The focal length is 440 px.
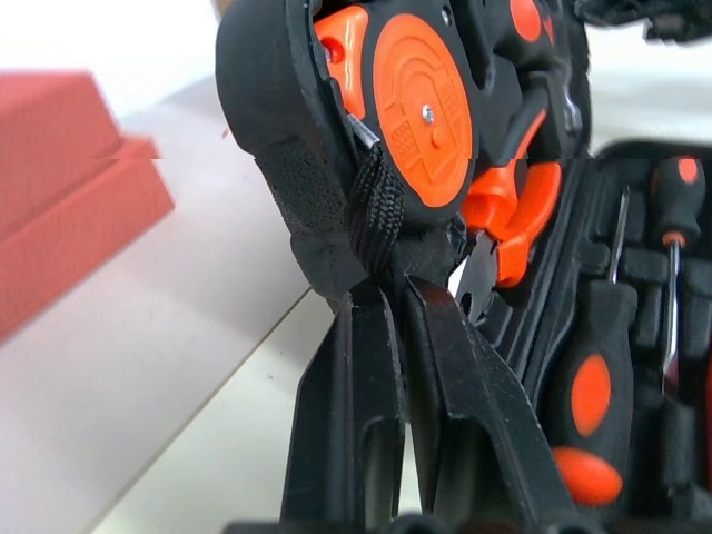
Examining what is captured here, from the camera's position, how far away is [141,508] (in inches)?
6.61

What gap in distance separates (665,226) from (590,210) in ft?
0.116

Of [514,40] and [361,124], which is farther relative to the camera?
[514,40]

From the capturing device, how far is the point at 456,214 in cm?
12.2

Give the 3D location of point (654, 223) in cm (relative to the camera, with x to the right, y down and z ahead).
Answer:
(14.6, -2.3, 21.1)

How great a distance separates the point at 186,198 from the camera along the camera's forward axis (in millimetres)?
351

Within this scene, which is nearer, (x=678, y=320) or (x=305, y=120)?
(x=305, y=120)

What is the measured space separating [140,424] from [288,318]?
3.30 inches

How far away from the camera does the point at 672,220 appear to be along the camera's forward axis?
0.674 feet

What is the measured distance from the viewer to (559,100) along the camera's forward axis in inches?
7.70

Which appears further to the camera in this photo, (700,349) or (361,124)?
(700,349)

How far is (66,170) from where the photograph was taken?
0.860 ft

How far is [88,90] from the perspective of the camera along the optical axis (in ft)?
0.877

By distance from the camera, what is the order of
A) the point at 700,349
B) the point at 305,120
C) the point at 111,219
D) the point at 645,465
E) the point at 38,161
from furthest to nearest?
the point at 111,219 → the point at 38,161 → the point at 700,349 → the point at 645,465 → the point at 305,120

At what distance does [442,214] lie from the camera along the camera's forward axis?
0.361 feet

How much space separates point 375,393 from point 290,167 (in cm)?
5.0

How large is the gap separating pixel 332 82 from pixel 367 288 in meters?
0.039

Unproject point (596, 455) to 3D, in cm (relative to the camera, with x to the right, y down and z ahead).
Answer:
(7.2, 5.6, 13.0)

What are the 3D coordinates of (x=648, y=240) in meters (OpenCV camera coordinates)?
(0.139, -0.014, 0.206)

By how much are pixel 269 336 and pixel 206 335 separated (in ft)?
0.115

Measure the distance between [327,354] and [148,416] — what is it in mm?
166

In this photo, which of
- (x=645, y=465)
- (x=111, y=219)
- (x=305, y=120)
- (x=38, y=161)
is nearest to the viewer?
(x=305, y=120)

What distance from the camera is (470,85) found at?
127 mm
